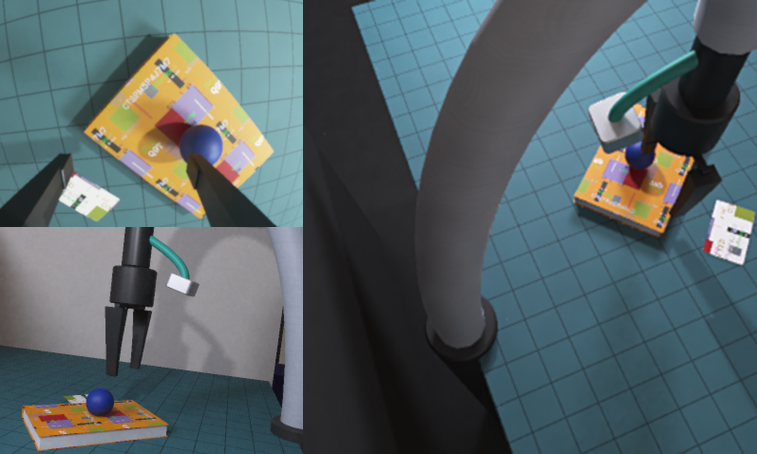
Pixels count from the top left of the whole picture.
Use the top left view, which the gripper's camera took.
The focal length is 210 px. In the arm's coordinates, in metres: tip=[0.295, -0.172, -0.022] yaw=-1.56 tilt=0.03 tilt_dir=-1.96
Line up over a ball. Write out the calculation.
Ball: at (201, 143)
Going straight down, the gripper lands at: (128, 133)
Error right in the picture ≈ 0.062 m
Error up in the picture ≈ 0.005 m (measured in the arm's xy plane; from this camera angle, the point appears below the landing spot)
Picture right, in the arm's axes = (cos(yaw), sin(yaw)) = (cos(-1.56), sin(-1.56)) = (0.011, -1.000)
Picture up, in the arm's axes = (-sin(yaw), cos(yaw)) = (1.000, 0.011)
Move = error right · picture right + error up · picture up = 0.062 · (0.011, -1.000) + 0.005 · (1.000, 0.011) = (0.006, -0.062) m
Goal = tip + move = (0.295, -0.172) + (0.006, -0.062) = (0.301, -0.234) m
Distance to move = √(0.006² + (-0.062)²) = 0.062 m
Already lined up (within 0.02 m)? 0.062 ≥ 0.02, so no
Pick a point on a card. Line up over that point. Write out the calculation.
Card: at (88, 198)
Going straight down, the gripper lands at: (128, 133)
Error right in the picture ≈ -0.052 m
Error up in the picture ≈ -0.098 m
Picture right, in the arm's axes = (cos(yaw), sin(yaw)) = (cos(-1.56), sin(-1.56)) = (0.011, -1.000)
Picture up, in the arm's axes = (-sin(yaw), cos(yaw)) = (1.000, 0.011)
Move = error right · picture right + error up · picture up = -0.052 · (0.011, -1.000) + (-0.098) · (1.000, 0.011) = (-0.099, 0.051) m
Goal = tip + move = (0.295, -0.172) + (-0.099, 0.051) = (0.196, -0.121) m
Distance to move = √((-0.099)² + 0.051²) = 0.111 m
Already lined up (within 0.02 m)? 0.111 ≥ 0.02, so no
